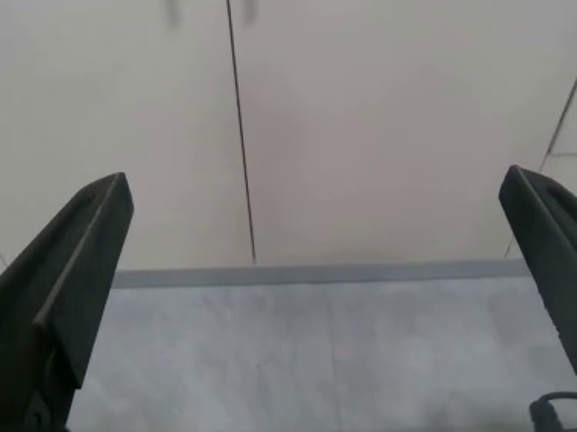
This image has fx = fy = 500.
Say whether point (546, 2) is located less than 1000 millimetres from the camera that shot this.
Options: No | Yes
Yes
What is the distance between the camera and point (434, 172)?
Options: 2644 millimetres | 663 millimetres | 5281 millimetres | 1324 millimetres
663 millimetres
Compute the depth of point (434, 108) in camera coordinates.
Options: 595 millimetres | 843 millimetres
595 millimetres
Is point (488, 382) more than 1000 millimetres from where the picture was taken?
Options: No | Yes
No
Let me know the depth of point (177, 372).
Options: 763 millimetres | 1652 millimetres | 162 millimetres | 352 millimetres
763 millimetres
